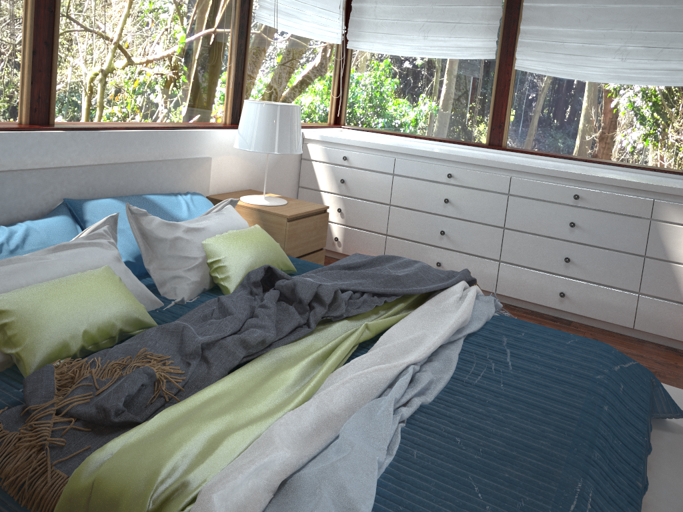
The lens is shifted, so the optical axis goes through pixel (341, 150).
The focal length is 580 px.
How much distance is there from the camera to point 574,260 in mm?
3397

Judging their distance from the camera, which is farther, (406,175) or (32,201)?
(406,175)

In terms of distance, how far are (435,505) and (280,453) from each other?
373mm

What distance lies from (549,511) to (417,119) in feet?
11.3

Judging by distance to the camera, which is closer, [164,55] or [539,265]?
[164,55]

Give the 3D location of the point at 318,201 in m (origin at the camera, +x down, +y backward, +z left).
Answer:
(0.37, -4.25, 0.17)

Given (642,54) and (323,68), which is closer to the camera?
(642,54)

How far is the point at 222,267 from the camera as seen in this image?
8.12 feet

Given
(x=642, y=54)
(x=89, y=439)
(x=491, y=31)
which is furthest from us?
(x=491, y=31)

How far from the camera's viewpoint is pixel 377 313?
2.28m

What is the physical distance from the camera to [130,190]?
2926mm

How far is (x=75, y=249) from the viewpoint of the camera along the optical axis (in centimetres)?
216

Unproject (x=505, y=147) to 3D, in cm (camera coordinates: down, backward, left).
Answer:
(-3, -427, -120)

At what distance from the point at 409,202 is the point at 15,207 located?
7.67ft

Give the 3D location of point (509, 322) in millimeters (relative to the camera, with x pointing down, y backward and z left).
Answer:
(736, -2492, -721)

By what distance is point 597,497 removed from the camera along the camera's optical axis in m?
1.45

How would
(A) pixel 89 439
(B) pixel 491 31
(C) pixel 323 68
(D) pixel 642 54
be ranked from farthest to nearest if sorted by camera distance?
(C) pixel 323 68 → (B) pixel 491 31 → (D) pixel 642 54 → (A) pixel 89 439

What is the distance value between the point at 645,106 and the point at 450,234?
5.04ft

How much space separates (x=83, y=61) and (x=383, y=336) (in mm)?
1908

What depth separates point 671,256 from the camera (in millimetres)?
3152

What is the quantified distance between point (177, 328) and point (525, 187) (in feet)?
7.84

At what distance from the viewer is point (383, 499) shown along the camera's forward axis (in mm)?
1319

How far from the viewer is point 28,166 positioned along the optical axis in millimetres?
2479
